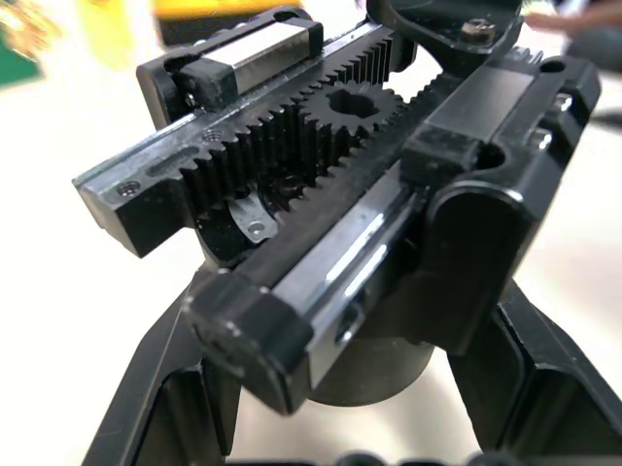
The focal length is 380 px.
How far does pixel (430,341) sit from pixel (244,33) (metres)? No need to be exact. ~0.06 metres
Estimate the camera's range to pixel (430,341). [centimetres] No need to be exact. It's roughly 6 centimetres from the lens.
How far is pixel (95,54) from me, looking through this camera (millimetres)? I'd estimate 298 millimetres.
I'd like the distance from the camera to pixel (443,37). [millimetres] Maybe 66 millimetres.
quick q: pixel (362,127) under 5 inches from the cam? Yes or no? yes
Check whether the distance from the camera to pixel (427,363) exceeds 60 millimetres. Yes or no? yes
